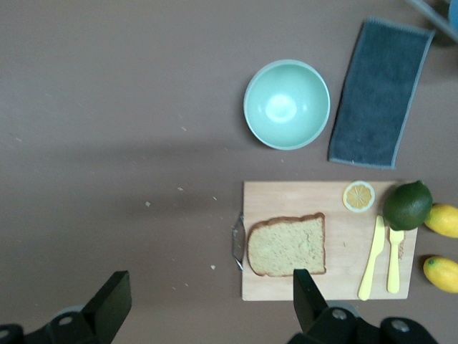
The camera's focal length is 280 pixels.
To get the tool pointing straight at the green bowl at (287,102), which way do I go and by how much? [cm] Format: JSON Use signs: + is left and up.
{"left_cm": -10.9, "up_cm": 14.3}

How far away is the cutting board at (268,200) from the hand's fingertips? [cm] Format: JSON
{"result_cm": 34.4}

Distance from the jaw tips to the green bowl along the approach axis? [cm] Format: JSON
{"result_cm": 31.9}

